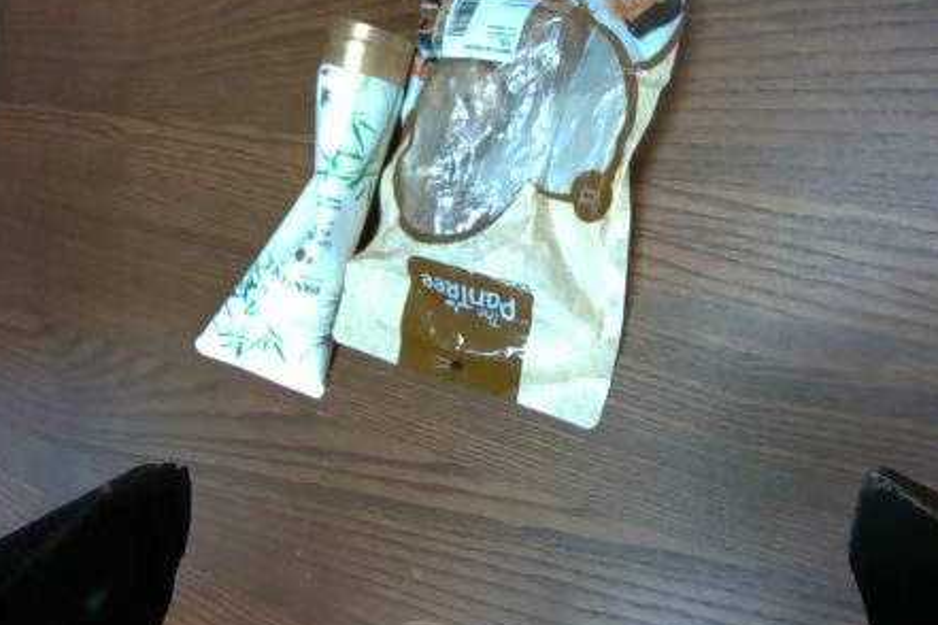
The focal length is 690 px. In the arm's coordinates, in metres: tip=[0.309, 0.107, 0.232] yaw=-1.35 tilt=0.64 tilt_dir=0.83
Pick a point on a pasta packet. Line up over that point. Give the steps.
Pasta packet: pixel (486, 275)
Spot straight below the gripper: (721, 370)
Error right in the picture ≈ -0.110 m
Error up in the picture ≈ 0.044 m
Picture right, in the arm's axes = (cos(yaw), sin(yaw)) = (cos(-1.35), sin(-1.35)) = (0.219, -0.976)
Picture up, in the arm's axes = (-sin(yaw), cos(yaw)) = (0.976, 0.219)
Move = error right × picture right + error up × picture up = -0.110 × (0.219, -0.976) + 0.044 × (0.976, 0.219) = (0.019, 0.117) m
Goal = tip + move = (0.309, 0.107) + (0.019, 0.117) = (0.328, 0.224) m
Length of the move = √(0.019² + 0.117²) = 0.119 m
Lined up before moving (within 0.02 m)? 0.119 ≥ 0.02, so no
